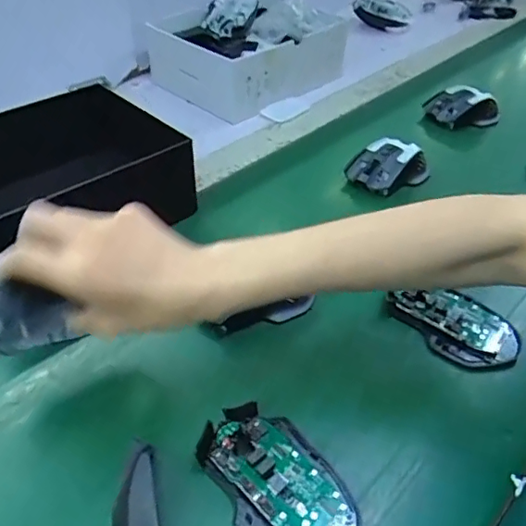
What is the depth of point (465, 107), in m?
0.692
